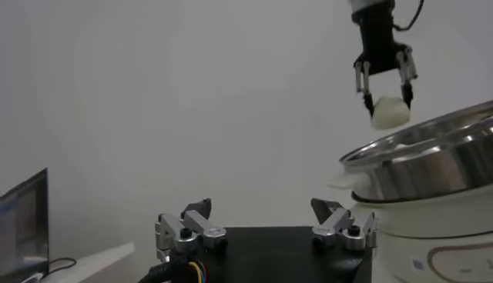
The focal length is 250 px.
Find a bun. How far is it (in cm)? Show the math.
Position in the image: (387, 113)
Edge pixels: (390, 96), (390, 128)
Size in pixels = 128 - 96 = 32 px
Real size: about 5.5 cm
Depth = focal length * real size / size in pixels = 250 * 5.5 / 32 = 43.0 cm
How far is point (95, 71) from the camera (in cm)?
72.8
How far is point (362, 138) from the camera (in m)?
0.706
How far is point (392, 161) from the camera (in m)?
0.346
